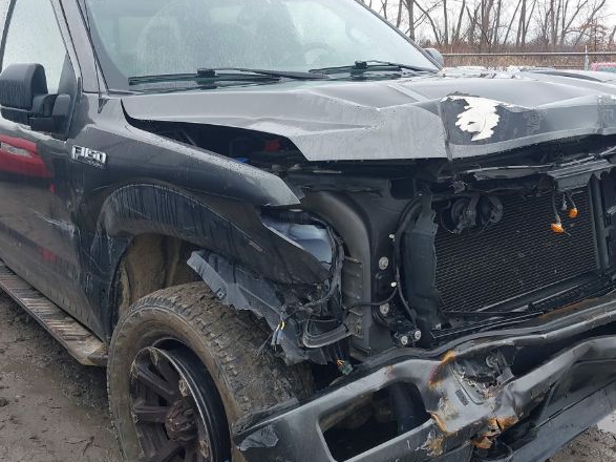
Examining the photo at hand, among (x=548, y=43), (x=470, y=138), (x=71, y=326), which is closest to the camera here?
(x=470, y=138)

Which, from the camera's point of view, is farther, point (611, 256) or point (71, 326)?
point (71, 326)

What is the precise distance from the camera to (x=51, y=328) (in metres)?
3.52

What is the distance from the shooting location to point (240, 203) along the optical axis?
6.86ft

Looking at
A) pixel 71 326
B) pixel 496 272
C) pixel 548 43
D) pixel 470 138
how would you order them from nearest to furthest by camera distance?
pixel 470 138 < pixel 496 272 < pixel 71 326 < pixel 548 43

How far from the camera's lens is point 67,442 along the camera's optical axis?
335 centimetres

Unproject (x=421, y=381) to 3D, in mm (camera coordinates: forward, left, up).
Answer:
(1999, -321, -427)

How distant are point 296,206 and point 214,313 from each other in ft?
1.82

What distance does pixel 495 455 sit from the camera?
7.39ft

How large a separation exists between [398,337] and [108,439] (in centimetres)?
187

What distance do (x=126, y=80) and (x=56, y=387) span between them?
1.88 metres

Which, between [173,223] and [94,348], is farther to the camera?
[94,348]

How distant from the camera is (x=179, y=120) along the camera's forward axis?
7.99ft

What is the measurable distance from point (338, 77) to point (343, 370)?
138 centimetres

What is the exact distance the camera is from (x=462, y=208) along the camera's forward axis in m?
2.23

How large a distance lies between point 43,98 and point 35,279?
1246mm

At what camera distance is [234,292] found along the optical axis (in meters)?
2.28

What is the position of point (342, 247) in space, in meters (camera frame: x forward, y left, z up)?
(2.10, -0.10, -0.05)

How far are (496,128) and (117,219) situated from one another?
4.95ft

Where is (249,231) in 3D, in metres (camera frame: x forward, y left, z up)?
(2.11, 0.17, 0.00)

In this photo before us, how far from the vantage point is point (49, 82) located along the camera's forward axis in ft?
10.7

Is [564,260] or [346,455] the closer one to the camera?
[346,455]

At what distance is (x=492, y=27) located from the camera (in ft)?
123
